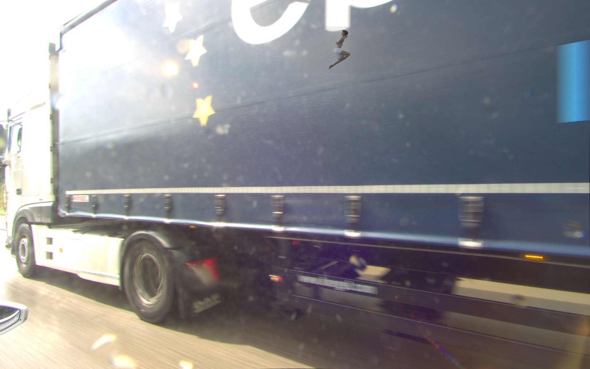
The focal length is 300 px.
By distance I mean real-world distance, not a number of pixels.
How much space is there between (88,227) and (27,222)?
5.83 ft

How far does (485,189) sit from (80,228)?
5.24 meters

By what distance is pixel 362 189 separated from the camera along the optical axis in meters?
2.01

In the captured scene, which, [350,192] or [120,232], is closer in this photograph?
[350,192]

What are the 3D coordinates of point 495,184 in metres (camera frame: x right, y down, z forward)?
(1.09, -0.03, 1.64)

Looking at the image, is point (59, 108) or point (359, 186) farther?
point (59, 108)

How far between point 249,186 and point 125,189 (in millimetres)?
2014

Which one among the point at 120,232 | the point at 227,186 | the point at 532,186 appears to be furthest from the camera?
the point at 120,232

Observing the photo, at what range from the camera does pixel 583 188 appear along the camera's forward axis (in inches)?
57.4

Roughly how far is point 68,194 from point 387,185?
4.89 meters

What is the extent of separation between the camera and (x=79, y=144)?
4349 millimetres

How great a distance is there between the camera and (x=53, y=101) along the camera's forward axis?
5.00 metres

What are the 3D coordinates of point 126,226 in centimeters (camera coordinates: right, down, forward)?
(-275, 56, 491)

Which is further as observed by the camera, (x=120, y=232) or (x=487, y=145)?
(x=120, y=232)

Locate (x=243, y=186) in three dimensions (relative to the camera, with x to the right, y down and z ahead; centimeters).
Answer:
(-45, -3, 259)

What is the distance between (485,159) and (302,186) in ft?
3.95

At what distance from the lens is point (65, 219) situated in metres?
4.50

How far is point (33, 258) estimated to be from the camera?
522 centimetres

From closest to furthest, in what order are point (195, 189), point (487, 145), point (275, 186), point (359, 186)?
1. point (487, 145)
2. point (359, 186)
3. point (275, 186)
4. point (195, 189)

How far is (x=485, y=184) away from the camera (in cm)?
167

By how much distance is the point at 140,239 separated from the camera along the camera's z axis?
370 cm

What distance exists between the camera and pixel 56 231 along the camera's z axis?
4.80 metres

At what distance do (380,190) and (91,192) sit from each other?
406 centimetres
